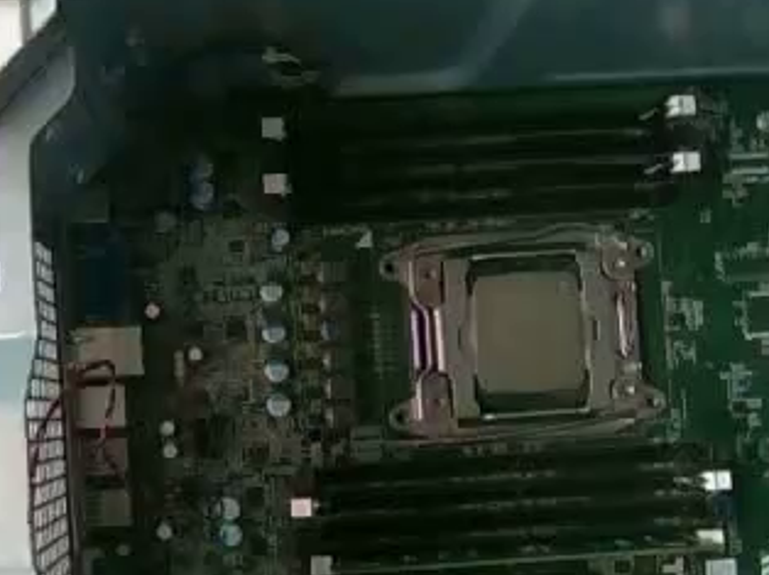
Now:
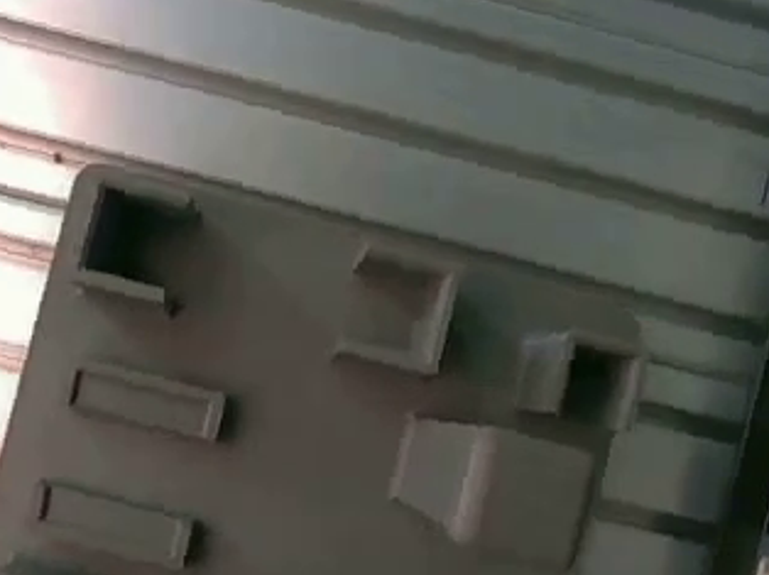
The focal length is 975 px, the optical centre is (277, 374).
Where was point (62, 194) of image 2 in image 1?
out of view
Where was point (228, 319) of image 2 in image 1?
out of view
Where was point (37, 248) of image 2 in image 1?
out of view
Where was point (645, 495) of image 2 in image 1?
out of view
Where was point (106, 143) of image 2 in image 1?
out of view
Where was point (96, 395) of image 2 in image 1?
out of view
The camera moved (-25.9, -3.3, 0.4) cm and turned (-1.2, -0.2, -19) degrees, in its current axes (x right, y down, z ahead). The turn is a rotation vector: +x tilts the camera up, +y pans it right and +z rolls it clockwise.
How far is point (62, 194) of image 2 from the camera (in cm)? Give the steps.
Match in image 1: out of view, so can't triangulate
Depth: about 36.3 cm
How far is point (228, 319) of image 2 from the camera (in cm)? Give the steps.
Match in image 1: out of view, so can't triangulate
Depth: about 35.8 cm
